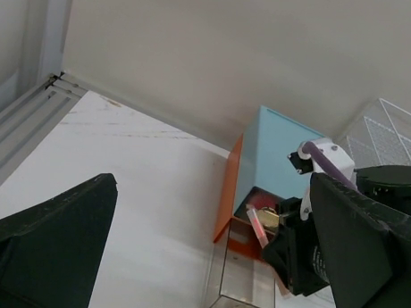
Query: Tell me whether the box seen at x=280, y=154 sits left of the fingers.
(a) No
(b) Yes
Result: a
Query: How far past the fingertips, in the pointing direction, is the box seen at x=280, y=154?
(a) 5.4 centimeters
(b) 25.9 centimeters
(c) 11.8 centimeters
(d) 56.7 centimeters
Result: b
